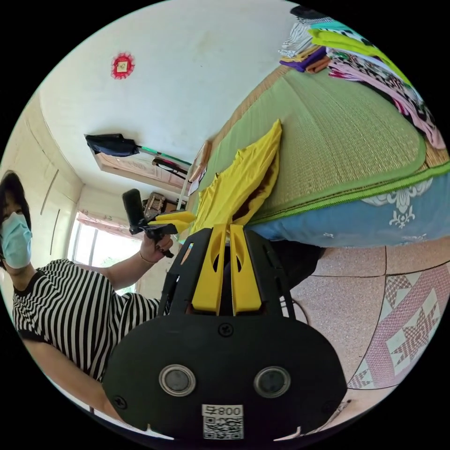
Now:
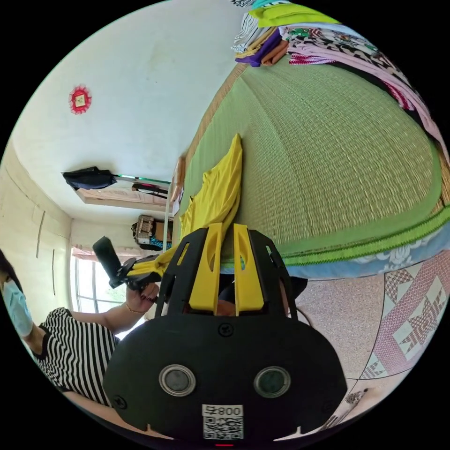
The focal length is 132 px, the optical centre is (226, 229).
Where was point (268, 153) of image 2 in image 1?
[306, 136]
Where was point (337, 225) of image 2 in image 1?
[359, 179]
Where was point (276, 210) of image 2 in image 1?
[312, 173]
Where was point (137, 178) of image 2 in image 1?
[159, 153]
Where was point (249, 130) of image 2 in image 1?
[289, 118]
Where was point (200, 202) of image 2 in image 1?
[228, 176]
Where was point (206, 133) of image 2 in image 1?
[242, 120]
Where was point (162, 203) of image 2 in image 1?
[178, 184]
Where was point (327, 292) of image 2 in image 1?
[330, 289]
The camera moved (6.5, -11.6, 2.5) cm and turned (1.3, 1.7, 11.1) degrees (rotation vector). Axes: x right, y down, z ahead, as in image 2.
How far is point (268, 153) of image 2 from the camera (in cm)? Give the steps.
Same point in image 1: (306, 136)
Lens distortion: too large to triangulate
Estimated depth ≈ 24.6 cm
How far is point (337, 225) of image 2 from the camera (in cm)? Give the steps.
Same point in image 1: (359, 179)
Lens distortion: too large to triangulate
Estimated depth ≈ 12.4 cm
